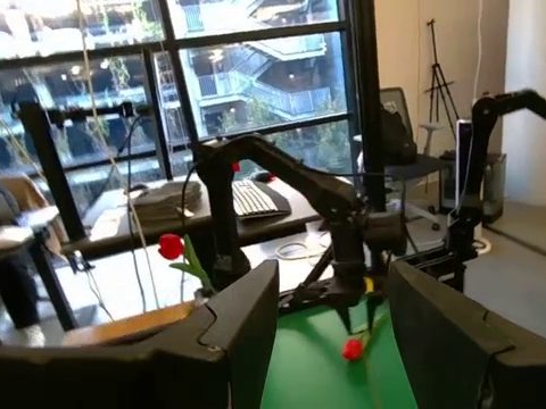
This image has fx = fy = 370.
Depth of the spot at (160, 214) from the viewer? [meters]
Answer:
1.14m
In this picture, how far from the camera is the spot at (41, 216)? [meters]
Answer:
2.19m
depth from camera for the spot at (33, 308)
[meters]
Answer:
2.30m
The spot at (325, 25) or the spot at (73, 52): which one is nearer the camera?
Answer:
the spot at (73, 52)
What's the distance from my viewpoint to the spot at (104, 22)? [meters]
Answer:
3.06m
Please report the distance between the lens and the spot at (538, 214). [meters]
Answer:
2.97m
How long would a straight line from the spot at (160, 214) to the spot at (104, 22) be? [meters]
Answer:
2.64m
